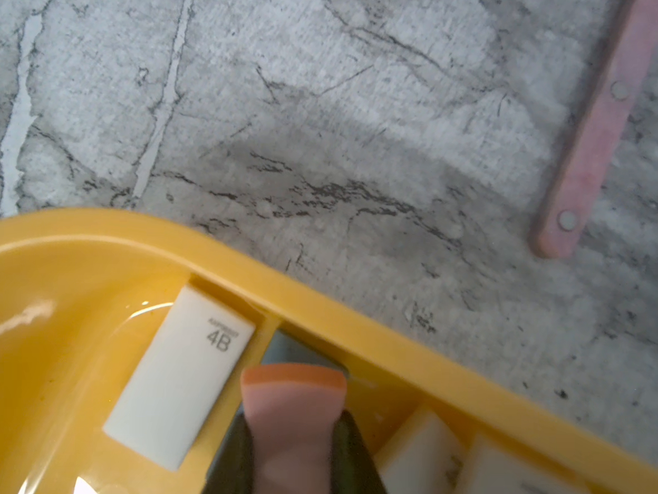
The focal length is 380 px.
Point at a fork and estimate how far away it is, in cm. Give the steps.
Position in the image: (606, 101)
Edge pixels: (602, 69), (641, 85)
Span in the image = sqrt((641 - 602)^2 + (85 - 69)^2) = 42 px
Real span: about 1.4 cm
Depth = focal length * real span / span in the image = 380 * 1.4 / 42 = 12.7 cm
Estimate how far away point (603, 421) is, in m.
0.12
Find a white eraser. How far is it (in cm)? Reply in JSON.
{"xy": [177, 379], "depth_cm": 10.8}
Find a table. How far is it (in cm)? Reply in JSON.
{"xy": [293, 71], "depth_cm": 13.8}
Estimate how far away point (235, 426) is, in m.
0.09
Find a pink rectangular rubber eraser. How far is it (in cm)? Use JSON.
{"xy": [293, 397], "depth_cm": 8.2}
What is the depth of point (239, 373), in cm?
11.4
